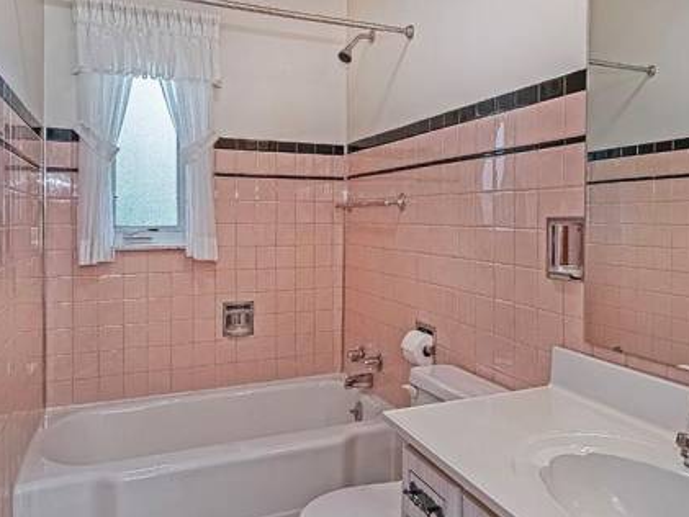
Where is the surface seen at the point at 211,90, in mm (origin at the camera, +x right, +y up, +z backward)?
(-612, 781, -2689)

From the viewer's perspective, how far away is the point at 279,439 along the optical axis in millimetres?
2252

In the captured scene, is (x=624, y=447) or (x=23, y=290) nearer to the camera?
(x=624, y=447)

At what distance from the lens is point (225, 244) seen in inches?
111

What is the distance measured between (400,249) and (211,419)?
3.92 feet

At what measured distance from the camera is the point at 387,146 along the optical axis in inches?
101

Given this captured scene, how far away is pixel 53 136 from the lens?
252 centimetres

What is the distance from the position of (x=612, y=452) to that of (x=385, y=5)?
2.09 metres

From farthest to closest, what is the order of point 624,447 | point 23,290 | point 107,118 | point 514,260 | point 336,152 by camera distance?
1. point 336,152
2. point 107,118
3. point 23,290
4. point 514,260
5. point 624,447

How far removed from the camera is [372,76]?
270 cm

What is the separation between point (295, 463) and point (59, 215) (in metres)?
1.46

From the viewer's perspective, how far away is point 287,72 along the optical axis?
2890mm

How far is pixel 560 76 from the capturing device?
5.13ft

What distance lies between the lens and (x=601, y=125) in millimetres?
1440

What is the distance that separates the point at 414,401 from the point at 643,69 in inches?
48.5

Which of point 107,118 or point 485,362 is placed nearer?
point 485,362

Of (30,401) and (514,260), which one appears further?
(30,401)

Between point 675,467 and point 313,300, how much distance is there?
2.08 metres

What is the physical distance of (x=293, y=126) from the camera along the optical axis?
292 cm

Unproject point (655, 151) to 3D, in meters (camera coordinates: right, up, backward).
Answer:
(0.73, 0.25, -1.33)

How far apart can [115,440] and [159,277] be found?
74 centimetres

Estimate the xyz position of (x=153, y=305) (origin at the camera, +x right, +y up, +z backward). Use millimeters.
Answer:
(-888, -215, -2728)

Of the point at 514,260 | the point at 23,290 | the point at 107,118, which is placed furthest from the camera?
the point at 107,118
